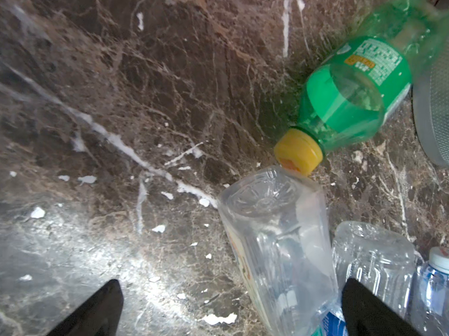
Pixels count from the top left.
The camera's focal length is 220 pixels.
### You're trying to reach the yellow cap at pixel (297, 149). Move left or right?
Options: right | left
right

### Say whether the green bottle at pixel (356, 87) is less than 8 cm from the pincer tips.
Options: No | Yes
No

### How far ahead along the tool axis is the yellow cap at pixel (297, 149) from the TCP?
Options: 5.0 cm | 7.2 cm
7.2 cm

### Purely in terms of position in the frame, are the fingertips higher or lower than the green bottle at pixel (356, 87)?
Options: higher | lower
lower

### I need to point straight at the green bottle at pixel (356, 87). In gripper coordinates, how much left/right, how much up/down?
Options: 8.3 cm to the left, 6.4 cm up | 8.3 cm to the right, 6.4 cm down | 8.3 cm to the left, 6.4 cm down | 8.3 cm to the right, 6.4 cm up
8.3 cm to the right, 6.4 cm up

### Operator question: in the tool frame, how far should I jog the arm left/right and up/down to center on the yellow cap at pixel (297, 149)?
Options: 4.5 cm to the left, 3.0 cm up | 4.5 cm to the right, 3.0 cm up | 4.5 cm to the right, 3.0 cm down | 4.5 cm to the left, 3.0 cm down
4.5 cm to the right, 3.0 cm up

